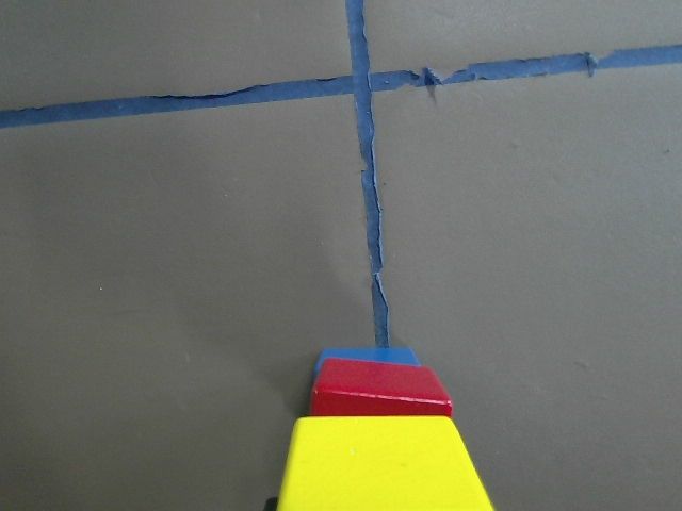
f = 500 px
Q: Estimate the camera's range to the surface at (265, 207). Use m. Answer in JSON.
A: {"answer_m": 0.276}
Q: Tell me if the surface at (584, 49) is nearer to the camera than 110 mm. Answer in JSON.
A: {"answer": false}
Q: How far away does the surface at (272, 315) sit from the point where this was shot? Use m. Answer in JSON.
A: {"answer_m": 0.277}
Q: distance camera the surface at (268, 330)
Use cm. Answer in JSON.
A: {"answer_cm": 27.7}
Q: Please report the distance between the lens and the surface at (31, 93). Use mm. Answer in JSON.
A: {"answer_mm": 278}
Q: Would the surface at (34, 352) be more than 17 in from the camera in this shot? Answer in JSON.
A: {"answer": false}
